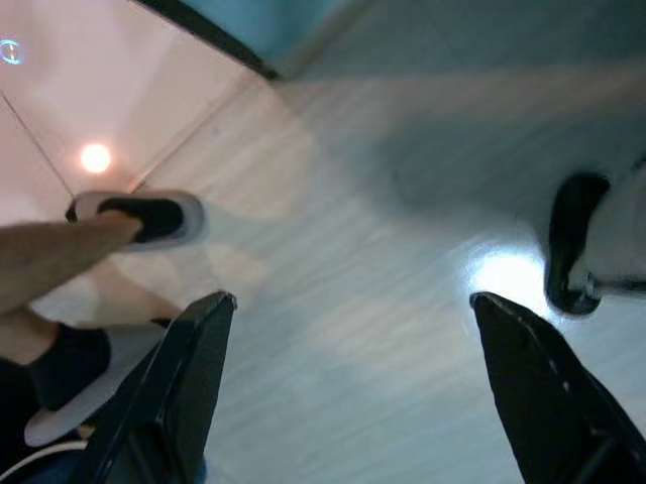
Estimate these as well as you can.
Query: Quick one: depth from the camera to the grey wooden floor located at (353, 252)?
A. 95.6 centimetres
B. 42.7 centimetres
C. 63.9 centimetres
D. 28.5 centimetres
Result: C
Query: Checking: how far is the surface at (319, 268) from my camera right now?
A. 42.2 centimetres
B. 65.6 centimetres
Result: B
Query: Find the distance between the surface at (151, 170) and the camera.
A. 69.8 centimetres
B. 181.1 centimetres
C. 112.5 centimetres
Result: A
